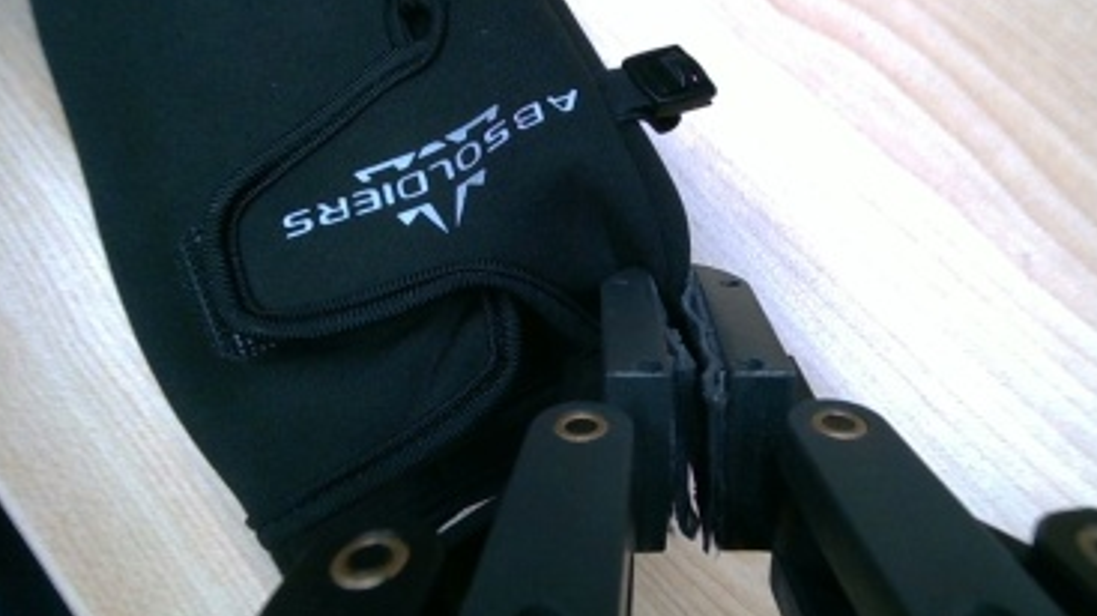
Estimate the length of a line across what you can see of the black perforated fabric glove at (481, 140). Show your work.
Real size ≈ 9.6 cm
Edges: (108, 256), (685, 77)
Size in pixels = √((685 − 108)² + (256 − 77)²) = 604 px
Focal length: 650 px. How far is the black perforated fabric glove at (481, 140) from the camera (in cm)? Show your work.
Depth = focal length × real size ÷ size in pixels = 650 × 9.6 ÷ 604 = 10.3 cm
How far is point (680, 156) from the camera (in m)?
0.174
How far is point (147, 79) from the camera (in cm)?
10.5
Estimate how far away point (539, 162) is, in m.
0.097
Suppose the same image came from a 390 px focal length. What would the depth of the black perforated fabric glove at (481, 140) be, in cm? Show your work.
Depth = focal length × real size ÷ size in pixels = 390 × 9.6 ÷ 604 = 6.2 cm
